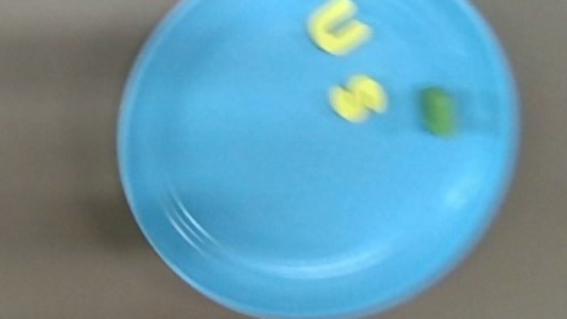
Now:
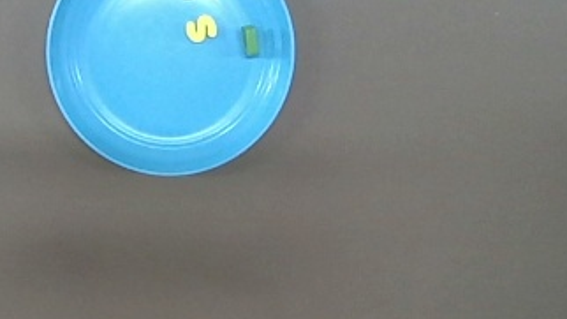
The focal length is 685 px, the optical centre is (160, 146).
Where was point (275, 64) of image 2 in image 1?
[475, 144]
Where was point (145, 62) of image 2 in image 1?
[269, 155]
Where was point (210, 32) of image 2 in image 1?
[370, 101]
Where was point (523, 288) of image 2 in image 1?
out of view
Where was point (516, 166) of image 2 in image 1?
out of view
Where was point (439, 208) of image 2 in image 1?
out of view
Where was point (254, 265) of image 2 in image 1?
out of view
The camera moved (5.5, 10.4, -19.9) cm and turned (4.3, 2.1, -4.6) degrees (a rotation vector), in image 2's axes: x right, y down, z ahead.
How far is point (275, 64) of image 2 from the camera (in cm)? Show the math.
Same point in image 1: (475, 144)
Lens distortion: small
Without the rotation = (475, 144) rotated by (-4.3, -2.1, 4.6) degrees = (443, 219)
Shift in x = 443 - 275 = 168 px
Pixels from centre = 443 - 160 = 283 px
Depth = (focal length * move right - pixels from centre * move ahead) / shift = (685 * 5.5 - 283 * (-19.9)) / 168 = (3767.5 - (-5631.7)) / 168 = 9399.2 / 168 = 55.9 cm
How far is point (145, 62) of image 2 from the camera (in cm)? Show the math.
Same point in image 1: (269, 155)
Lens distortion: small
Without the rotation = (269, 155) rotated by (-4.3, -2.1, 4.6) degrees = (241, 214)
Shift in y = 214 - 62 = 152 px
Pixels from centre = 214 - 146 = 68 px
Depth = (focal length * move down - pixels from centre * move ahead) / shift = (685 * 10.4 - 68 * (-19.9)) / 152 = (7124 - (-1353.2)) / 152 = 8477.2 / 152 = 55.8 cm
